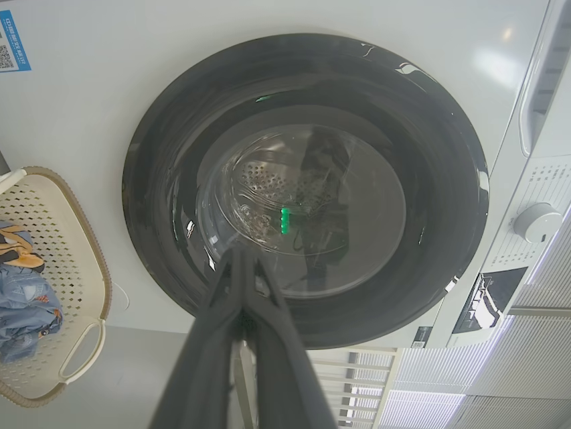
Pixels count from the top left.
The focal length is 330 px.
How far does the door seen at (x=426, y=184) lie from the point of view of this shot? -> 43.2 cm
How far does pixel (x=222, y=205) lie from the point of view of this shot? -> 51.1 cm
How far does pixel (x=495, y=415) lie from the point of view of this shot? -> 235.1 cm
